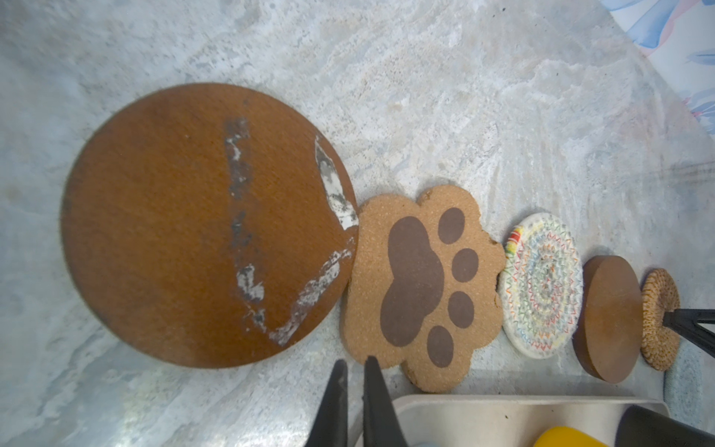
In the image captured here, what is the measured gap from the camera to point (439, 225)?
0.507 ft

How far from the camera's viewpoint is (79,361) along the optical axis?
3.60 inches

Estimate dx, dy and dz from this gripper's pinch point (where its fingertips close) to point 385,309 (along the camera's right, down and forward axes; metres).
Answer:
(0.019, -0.010, 0.043)

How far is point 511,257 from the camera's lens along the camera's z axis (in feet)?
0.593

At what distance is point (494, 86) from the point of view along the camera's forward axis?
191 mm

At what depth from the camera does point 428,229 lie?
0.495 ft

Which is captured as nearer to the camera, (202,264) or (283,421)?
(202,264)

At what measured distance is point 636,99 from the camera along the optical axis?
29.4 cm

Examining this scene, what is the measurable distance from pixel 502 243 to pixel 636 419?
0.763 feet

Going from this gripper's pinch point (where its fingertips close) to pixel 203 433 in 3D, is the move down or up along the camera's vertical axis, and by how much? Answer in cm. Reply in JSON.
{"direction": "down", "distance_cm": 3.0}

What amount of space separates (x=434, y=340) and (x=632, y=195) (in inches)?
12.31

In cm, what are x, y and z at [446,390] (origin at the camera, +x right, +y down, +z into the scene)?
(6.1, 9.7, 16.1)

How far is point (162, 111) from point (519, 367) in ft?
0.858

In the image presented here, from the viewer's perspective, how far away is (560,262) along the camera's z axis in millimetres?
206

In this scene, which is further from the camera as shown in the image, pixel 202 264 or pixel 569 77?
pixel 569 77

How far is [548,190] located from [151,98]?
27.3 cm

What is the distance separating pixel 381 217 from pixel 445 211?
47 millimetres

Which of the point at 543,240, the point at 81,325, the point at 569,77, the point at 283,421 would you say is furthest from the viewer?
the point at 569,77

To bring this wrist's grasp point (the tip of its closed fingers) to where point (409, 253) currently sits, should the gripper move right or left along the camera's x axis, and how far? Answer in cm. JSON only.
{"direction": "right", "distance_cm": 3.4}

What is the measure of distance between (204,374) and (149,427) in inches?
0.96

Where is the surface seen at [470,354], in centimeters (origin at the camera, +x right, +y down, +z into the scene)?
(7.6, 7.5, 16.1)

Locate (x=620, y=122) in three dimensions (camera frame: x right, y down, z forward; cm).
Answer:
(29.5, -10.9, 27.5)

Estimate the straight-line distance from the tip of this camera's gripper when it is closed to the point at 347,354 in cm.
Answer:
4.1

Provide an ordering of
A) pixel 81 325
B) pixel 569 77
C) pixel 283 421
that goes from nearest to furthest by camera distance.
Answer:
1. pixel 81 325
2. pixel 283 421
3. pixel 569 77

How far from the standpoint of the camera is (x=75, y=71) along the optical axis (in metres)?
0.094

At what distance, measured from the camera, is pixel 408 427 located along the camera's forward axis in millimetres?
144

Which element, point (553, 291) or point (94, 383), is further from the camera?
point (553, 291)
